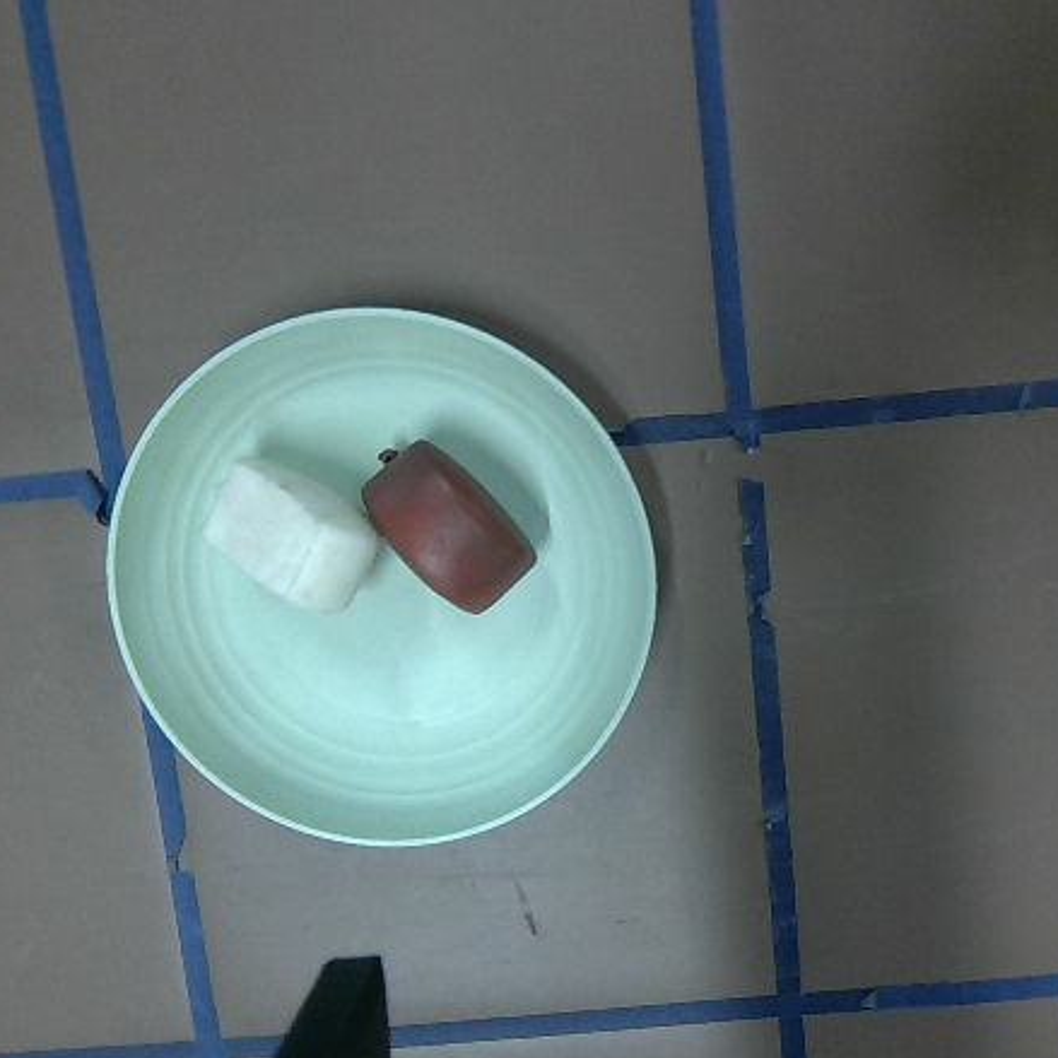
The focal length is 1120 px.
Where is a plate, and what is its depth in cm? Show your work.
Location: (403, 716)
Edge pixels: (109, 577), (654, 577)
Size in the image = 654 - 109 = 545 px
Actual size: about 20.1 cm
Depth = focal length * actual size / size in the image = 1120 * 20.1 / 545 = 41.3 cm
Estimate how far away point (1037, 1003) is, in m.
0.464
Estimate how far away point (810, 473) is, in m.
0.430
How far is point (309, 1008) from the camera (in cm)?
13.1
